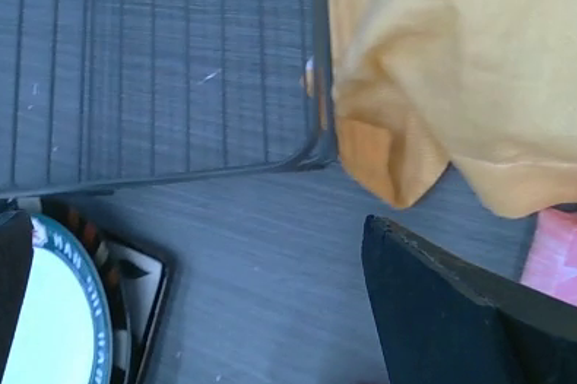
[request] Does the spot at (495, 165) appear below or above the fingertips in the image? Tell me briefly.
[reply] In the image, the spot at (495, 165) is above the fingertips.
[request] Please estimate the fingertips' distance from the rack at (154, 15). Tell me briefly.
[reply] 35.3 cm, roughly.
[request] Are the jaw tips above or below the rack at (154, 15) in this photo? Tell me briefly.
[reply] The jaw tips appear below the rack at (154, 15) in the photo.
